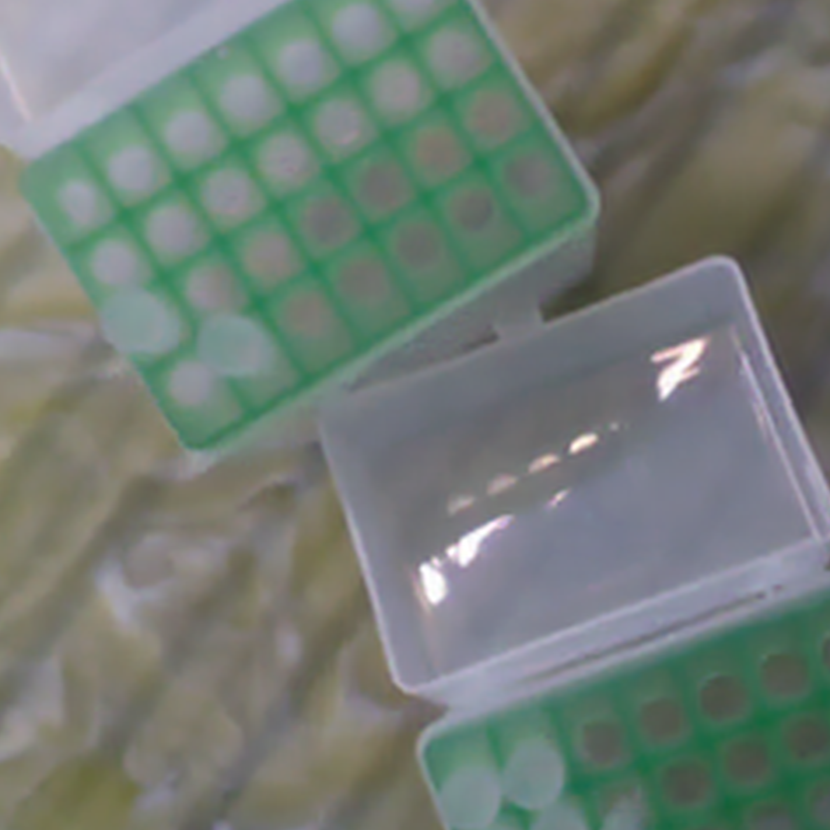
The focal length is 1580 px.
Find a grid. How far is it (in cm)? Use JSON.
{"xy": [327, 183], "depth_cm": 39.8}
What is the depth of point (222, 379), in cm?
39.8
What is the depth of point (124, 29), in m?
0.524
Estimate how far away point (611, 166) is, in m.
0.530
